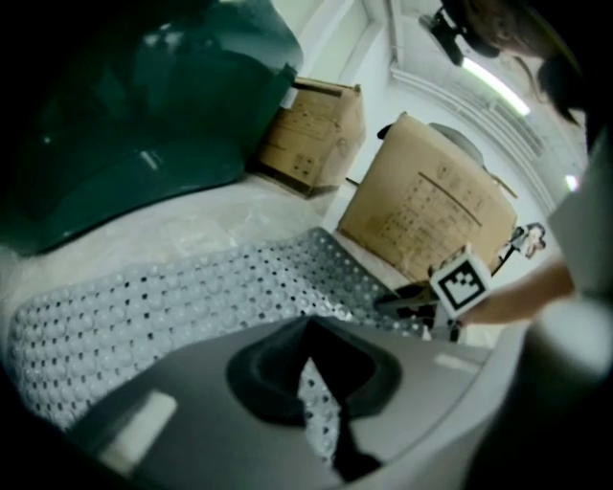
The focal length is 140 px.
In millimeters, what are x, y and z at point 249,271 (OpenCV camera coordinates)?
(-96, 42, 230)

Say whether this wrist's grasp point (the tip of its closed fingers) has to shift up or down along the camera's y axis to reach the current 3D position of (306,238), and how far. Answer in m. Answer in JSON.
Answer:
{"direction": "up", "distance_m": 0.073}

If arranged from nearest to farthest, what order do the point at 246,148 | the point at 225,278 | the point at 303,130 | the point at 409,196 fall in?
the point at 225,278 → the point at 409,196 → the point at 246,148 → the point at 303,130

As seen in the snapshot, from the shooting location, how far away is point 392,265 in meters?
0.476

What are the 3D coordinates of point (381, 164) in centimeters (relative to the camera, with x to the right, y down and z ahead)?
(21.6, -23.9, 36.1)

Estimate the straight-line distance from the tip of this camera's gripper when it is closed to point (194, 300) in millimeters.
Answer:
163

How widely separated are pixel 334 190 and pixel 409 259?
819mm

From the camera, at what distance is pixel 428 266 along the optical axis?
41.1 cm

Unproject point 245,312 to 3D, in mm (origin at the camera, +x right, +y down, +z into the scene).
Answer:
(-83, 90, 177)

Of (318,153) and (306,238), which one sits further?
(318,153)

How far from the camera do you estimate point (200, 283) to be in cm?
17.7

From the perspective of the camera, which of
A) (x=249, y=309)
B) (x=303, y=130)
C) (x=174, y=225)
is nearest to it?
(x=249, y=309)

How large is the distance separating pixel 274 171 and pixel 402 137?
21.81 inches

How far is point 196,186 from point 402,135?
59.6 centimetres

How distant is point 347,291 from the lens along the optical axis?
0.283m

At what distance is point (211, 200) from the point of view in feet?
1.160

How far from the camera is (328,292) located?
0.266m

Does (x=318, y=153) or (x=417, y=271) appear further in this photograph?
(x=318, y=153)

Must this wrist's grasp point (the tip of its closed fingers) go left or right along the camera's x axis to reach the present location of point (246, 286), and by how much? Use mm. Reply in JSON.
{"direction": "left", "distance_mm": 100}

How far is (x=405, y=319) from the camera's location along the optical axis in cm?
21.0

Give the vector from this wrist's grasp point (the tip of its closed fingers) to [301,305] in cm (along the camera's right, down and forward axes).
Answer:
(-1.8, 4.1, 11.0)

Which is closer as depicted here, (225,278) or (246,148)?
(225,278)

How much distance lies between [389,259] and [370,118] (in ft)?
10.252

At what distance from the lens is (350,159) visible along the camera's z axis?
2.851ft

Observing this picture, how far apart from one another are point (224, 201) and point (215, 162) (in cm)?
11.9

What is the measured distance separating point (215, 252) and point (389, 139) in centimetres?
51.6

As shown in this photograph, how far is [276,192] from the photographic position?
22.93 inches
